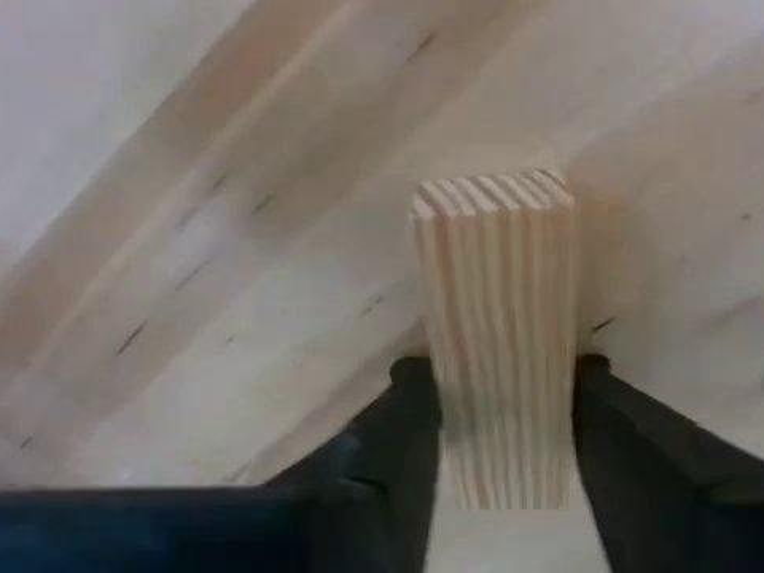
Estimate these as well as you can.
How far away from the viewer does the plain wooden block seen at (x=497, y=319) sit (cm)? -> 8.3 centimetres.
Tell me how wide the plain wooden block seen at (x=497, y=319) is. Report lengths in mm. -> 24 millimetres.
